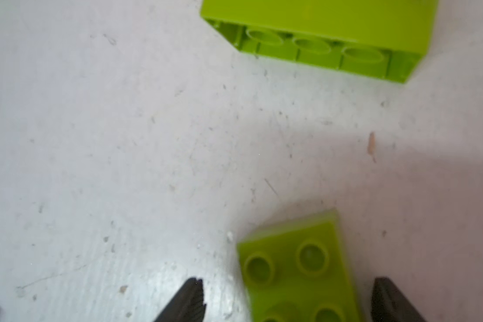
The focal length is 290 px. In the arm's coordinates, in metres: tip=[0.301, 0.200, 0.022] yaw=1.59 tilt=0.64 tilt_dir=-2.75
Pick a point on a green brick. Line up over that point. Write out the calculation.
Green brick: pixel (345, 15)
Spot straight below the gripper: (279, 295)
Offset right in the picture ≈ 0.023 m
Offset up in the picture ≈ 0.075 m
Picture right, in the arm's axes = (cos(yaw), sin(yaw)) = (cos(1.59), sin(1.59)) = (-0.019, 1.000)
Picture up, in the arm's axes = (-sin(yaw), cos(yaw)) = (-1.000, -0.019)
Move = offset right × picture right + offset up × picture up = 0.023 × (-0.019, 1.000) + 0.075 × (-1.000, -0.019) = (-0.075, 0.022) m
New position = tip + move = (0.301, 0.200) + (-0.075, 0.022) = (0.226, 0.222) m
Distance to move = √((-0.075)² + 0.022²) = 0.078 m
Lined up before the move (within 0.02 m)? 0.078 ≥ 0.02, so no
